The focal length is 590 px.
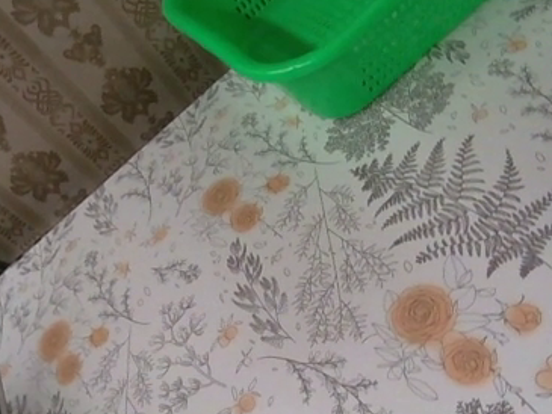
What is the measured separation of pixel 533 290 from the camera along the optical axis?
1.169 feet

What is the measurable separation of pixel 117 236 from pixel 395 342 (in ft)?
0.984

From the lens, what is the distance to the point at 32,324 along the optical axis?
546mm

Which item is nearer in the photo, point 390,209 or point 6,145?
point 390,209

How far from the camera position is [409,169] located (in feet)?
1.469

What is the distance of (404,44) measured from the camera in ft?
1.545

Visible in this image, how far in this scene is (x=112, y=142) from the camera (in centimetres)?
68.8

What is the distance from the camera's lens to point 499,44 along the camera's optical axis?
0.477 m

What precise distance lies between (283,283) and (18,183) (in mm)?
380

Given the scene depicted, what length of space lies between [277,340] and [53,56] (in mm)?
392

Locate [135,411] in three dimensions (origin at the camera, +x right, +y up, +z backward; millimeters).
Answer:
(-107, -156, -432)

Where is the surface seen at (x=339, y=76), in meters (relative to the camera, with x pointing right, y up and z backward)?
(0.046, 0.096, -0.451)

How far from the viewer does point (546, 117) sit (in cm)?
42.0

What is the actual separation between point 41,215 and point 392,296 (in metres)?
0.469

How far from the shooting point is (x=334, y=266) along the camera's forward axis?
1.403ft

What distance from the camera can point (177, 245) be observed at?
51.5 cm

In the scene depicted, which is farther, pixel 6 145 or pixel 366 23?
pixel 6 145

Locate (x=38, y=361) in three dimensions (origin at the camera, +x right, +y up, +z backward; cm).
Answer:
(-21.7, -14.2, -51.3)

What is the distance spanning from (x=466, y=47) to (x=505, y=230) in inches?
6.88

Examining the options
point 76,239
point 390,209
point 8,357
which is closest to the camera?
point 390,209

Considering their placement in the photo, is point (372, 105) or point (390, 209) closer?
point (390, 209)

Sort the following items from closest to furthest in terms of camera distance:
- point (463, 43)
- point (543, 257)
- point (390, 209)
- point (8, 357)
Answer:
1. point (543, 257)
2. point (390, 209)
3. point (463, 43)
4. point (8, 357)

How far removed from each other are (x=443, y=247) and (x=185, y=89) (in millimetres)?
405
